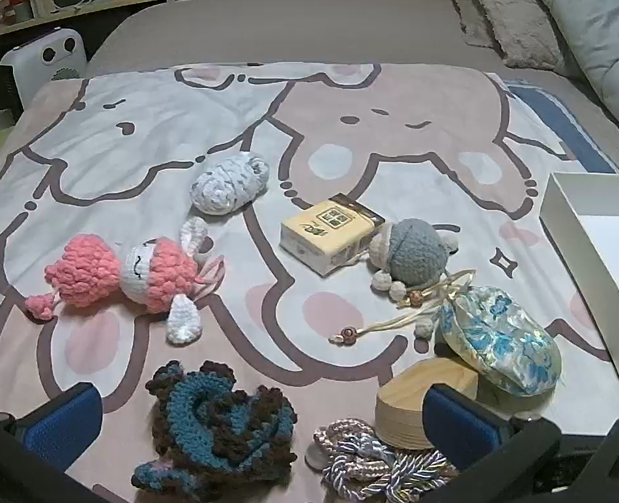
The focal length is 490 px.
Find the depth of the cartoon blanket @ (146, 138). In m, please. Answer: 0.526 metres
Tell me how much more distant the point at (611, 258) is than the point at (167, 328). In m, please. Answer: 0.069 metres
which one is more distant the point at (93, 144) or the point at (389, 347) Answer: the point at (93, 144)
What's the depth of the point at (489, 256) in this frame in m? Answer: 0.389 metres
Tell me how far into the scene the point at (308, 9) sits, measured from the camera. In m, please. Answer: 0.906 metres
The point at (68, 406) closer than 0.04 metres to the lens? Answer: nope
